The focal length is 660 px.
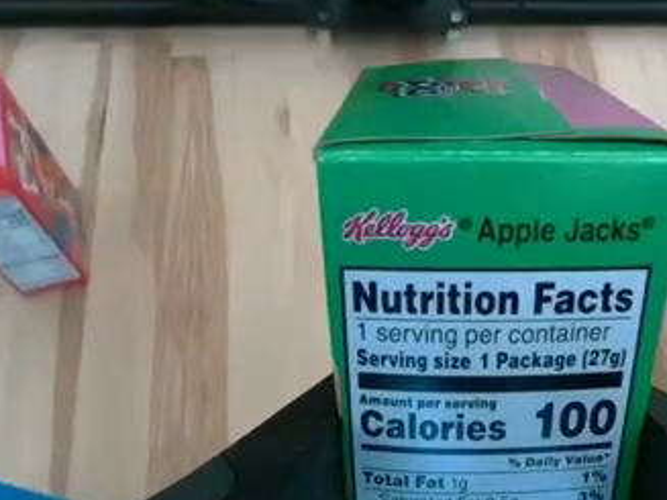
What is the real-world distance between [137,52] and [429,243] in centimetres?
52.3

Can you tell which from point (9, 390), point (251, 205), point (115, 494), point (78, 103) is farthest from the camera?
point (78, 103)

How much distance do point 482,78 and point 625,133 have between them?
42 mm

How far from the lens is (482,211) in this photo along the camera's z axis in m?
0.076

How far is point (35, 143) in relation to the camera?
413 millimetres

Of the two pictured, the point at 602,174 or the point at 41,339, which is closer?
the point at 602,174

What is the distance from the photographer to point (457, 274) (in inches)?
3.09

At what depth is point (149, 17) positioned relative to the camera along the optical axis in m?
0.558

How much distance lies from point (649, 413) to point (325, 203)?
0.051 m

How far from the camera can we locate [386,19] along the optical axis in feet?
1.806

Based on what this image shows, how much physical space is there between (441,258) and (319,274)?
1.255 feet

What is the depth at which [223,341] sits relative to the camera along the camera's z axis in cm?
43.7

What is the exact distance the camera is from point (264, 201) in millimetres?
487

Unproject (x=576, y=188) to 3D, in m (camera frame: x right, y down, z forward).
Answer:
(0.028, -0.007, 0.074)

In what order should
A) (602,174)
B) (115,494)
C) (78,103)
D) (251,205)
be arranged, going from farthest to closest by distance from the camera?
(78,103)
(251,205)
(115,494)
(602,174)

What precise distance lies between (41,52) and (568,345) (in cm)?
55.7

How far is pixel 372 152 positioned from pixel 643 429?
5.0 centimetres

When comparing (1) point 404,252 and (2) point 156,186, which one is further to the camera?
(2) point 156,186

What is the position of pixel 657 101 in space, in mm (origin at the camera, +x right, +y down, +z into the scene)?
(273, -126, 532)

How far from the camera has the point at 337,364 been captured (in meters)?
0.085

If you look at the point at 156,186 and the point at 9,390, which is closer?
the point at 9,390

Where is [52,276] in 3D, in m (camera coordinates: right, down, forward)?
(-0.175, 0.018, 0.440)

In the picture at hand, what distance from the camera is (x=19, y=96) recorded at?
1.735 feet
